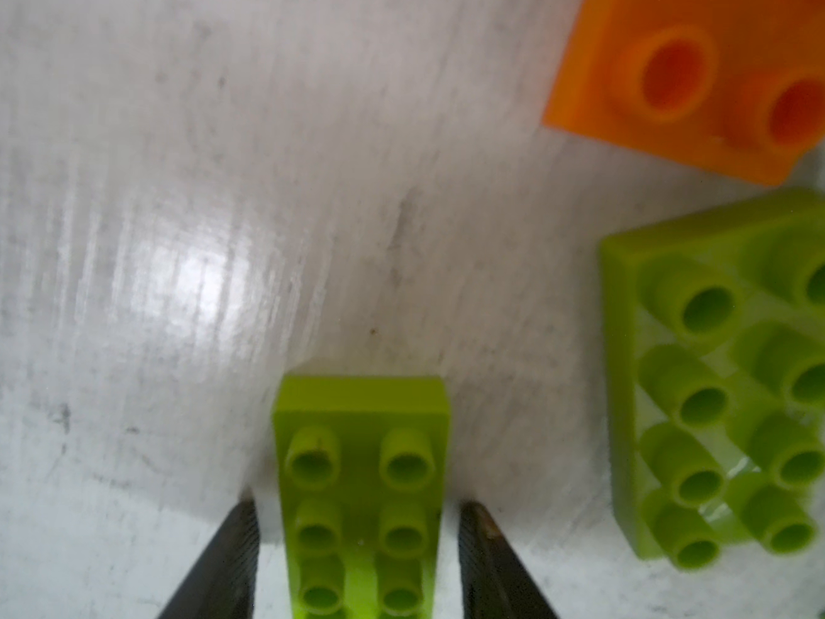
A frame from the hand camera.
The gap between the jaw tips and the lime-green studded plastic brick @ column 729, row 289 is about 8.2 centimeters.
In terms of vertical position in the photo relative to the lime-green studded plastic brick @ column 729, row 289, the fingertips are further down.
